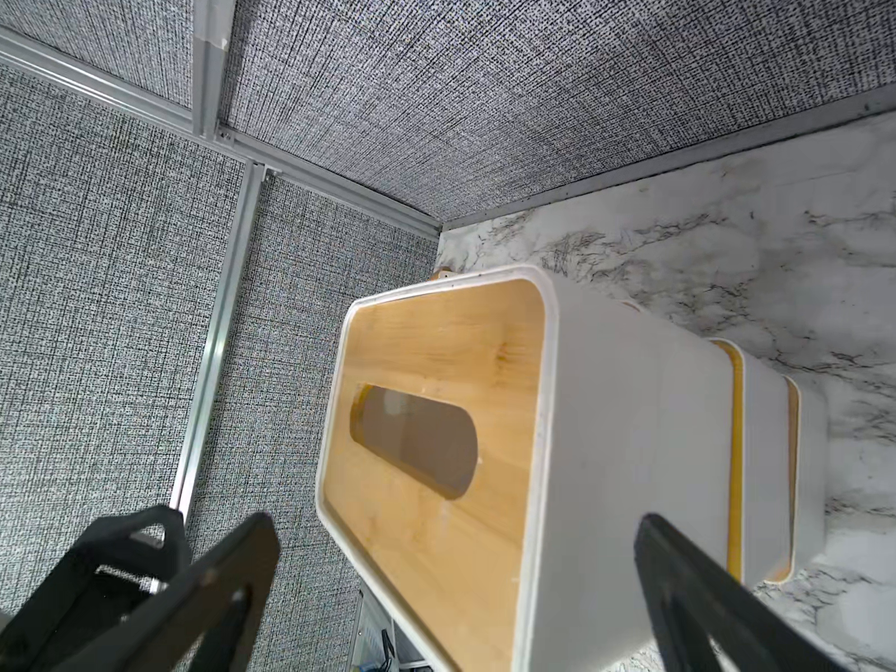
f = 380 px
Does reaching the bamboo-lidded tissue box at (x=529, y=416) mean moving the hand left or right?
right
Advance the TCP 5 centimeters along its approach direction: would it remain short of the bamboo-lidded tissue box at (x=529, y=416)?
no
